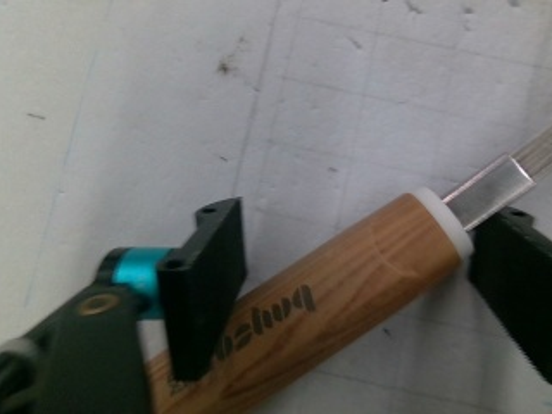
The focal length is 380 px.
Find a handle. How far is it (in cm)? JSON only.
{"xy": [318, 306], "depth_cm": 7.9}
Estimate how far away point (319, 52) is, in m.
0.11
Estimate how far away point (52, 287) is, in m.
0.11
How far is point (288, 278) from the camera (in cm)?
8.2
